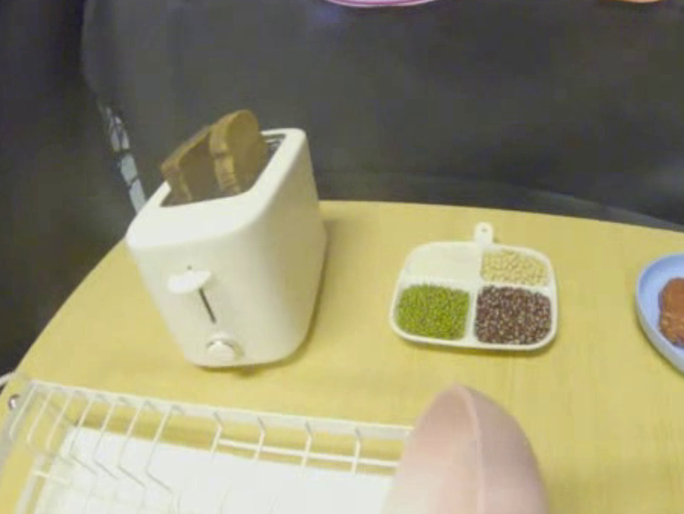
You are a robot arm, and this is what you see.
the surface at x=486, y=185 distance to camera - 28.0 inches.
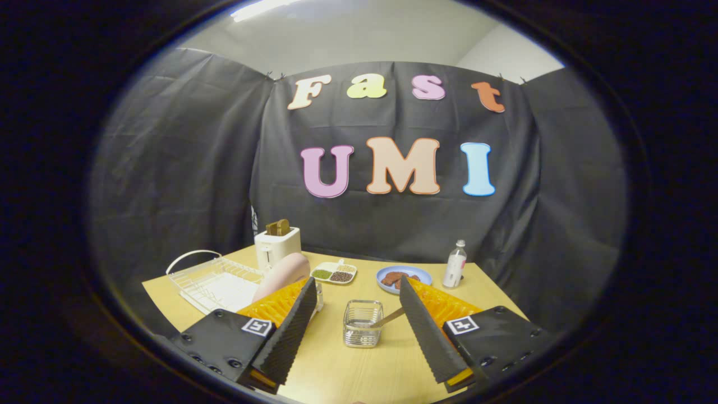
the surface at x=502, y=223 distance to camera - 27.4 inches.
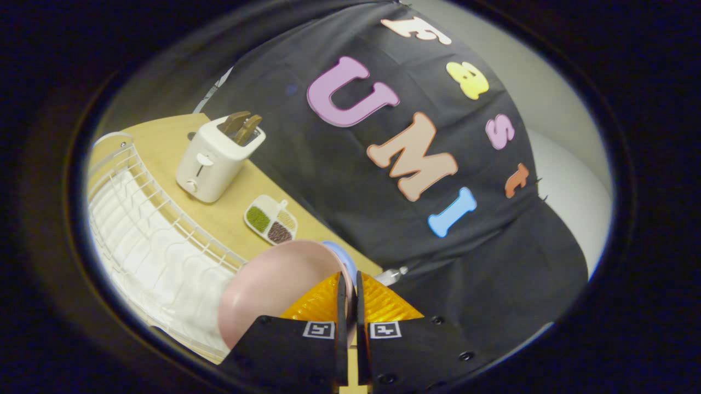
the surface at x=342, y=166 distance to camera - 27.2 inches.
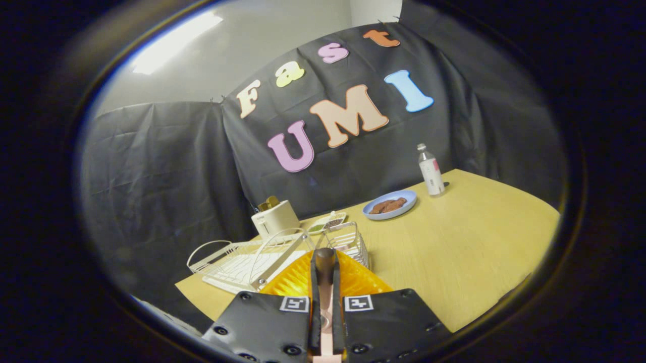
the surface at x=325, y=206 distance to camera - 38.6 inches.
